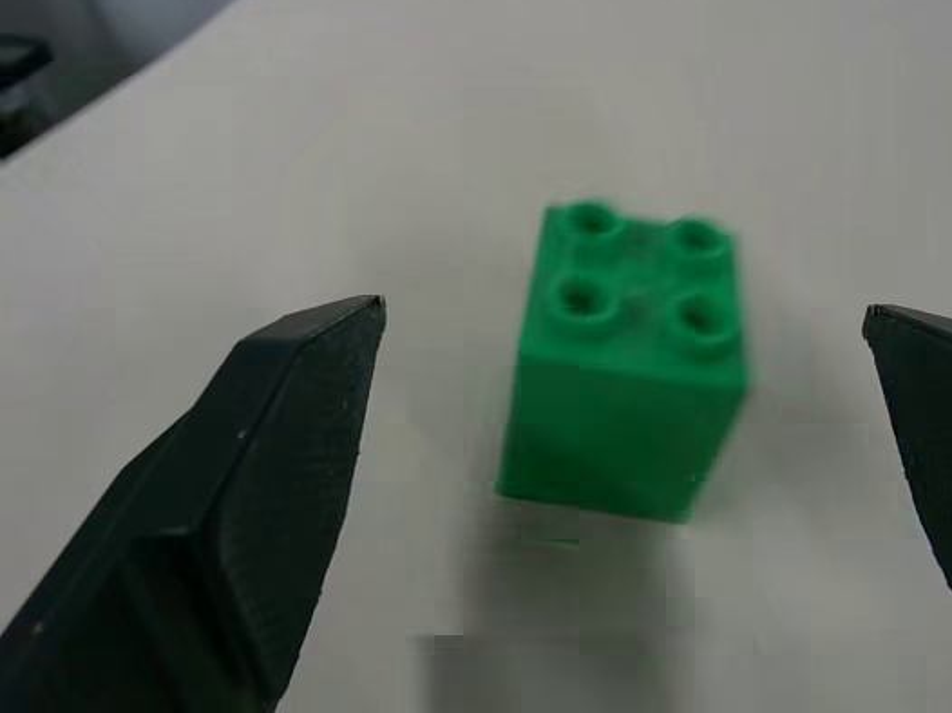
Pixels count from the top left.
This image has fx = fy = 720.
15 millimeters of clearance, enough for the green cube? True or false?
False
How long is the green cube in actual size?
Approximately 50 millimeters.
